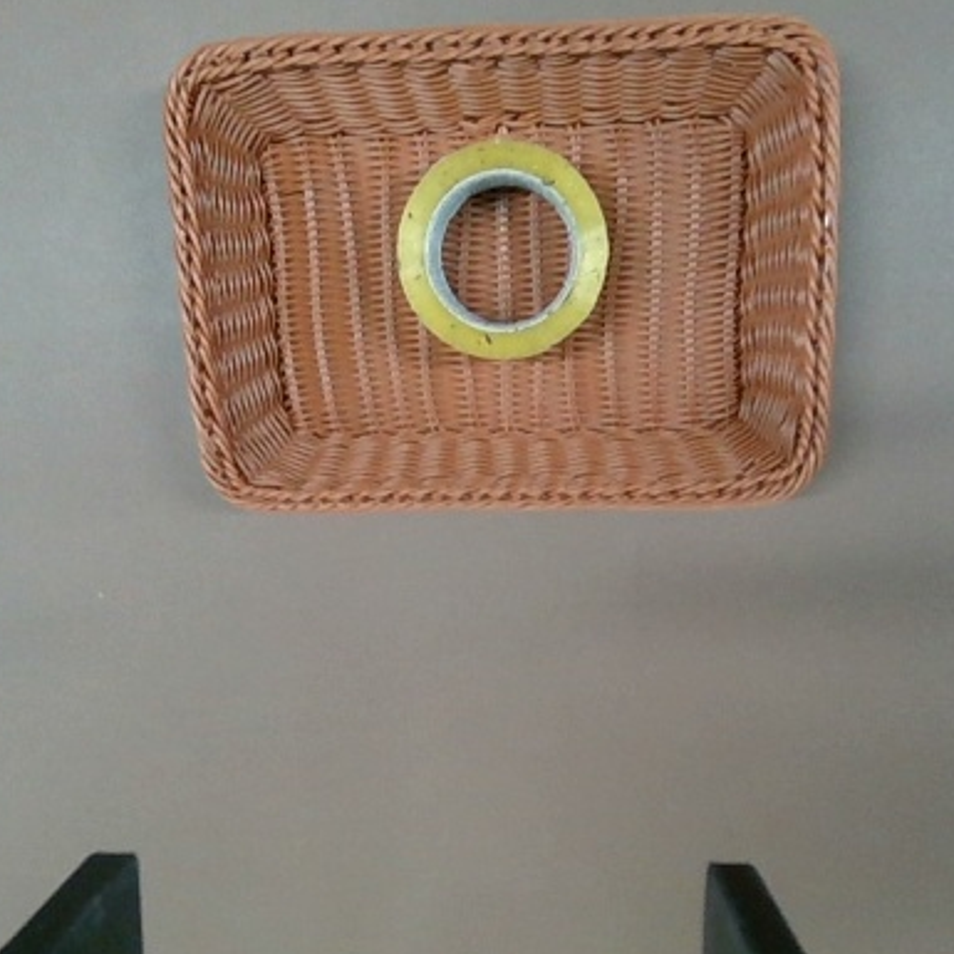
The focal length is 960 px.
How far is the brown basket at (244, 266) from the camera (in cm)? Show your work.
True span ≈ 34.6 cm
Edge pixels: (179, 269), (835, 259)
Span in pixels = sqrt((835 - 179)^2 + (269 - 259)^2) = 656 px
Distance from the camera = focal length * true span / span in pixels = 960 * 34.6 / 656 = 50.6 cm
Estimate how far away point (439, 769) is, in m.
0.644
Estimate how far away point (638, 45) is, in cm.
47.8
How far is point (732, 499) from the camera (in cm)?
52.7
